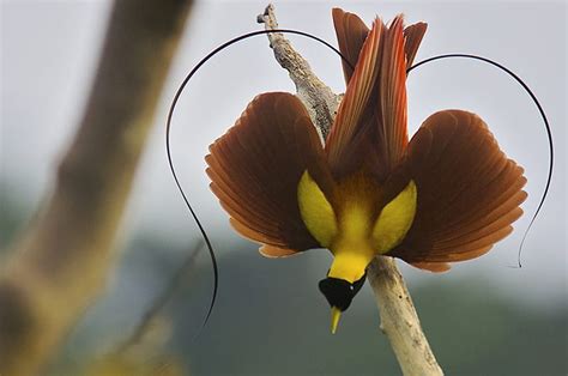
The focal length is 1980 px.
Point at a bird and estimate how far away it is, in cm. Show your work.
Pixel: (366, 171)
Edge pixels: (205, 157), (524, 183)
Apparent size = sqrt((524 - 205)^2 + (183 - 157)^2) = 320 px
Real size: about 28.0 cm
Depth = focal length * real size / apparent size = 1980 * 28.0 / 320 = 173.2 cm
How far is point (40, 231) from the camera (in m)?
0.988
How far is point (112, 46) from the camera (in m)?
0.978
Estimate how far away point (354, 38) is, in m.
1.843
